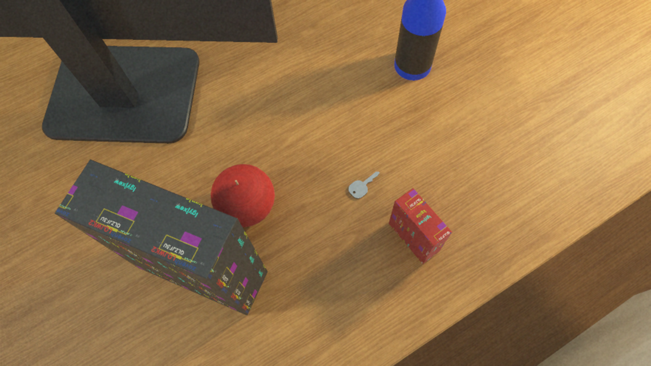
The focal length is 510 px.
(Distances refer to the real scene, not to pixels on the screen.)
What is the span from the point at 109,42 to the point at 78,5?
0.786 ft

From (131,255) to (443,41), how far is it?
0.566 metres

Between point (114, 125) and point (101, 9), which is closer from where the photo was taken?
point (101, 9)

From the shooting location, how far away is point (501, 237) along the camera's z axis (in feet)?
2.223

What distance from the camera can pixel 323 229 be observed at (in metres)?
0.689

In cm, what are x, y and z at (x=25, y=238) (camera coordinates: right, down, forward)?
(-41.4, 7.7, 69.6)

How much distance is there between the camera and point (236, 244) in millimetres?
497

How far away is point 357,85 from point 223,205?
0.291 m

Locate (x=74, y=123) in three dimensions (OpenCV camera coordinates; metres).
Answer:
(-0.375, -0.090, 0.756)

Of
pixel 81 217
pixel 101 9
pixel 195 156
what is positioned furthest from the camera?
pixel 195 156

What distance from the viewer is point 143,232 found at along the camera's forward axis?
1.534ft

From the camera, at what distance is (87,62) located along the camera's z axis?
66.1 cm

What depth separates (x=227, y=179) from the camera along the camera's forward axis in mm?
640

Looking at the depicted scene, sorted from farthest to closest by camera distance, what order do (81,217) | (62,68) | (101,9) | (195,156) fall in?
(62,68) → (195,156) → (101,9) → (81,217)

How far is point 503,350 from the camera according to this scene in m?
1.345

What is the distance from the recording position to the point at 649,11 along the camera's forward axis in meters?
0.820

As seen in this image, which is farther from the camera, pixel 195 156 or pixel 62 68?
pixel 62 68

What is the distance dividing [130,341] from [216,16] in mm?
418

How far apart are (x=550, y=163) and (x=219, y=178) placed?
0.462 meters

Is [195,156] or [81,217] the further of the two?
[195,156]

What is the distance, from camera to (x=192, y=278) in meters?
0.500

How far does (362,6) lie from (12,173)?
0.598m

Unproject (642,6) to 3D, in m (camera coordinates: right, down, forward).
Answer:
(0.517, -0.288, 0.824)
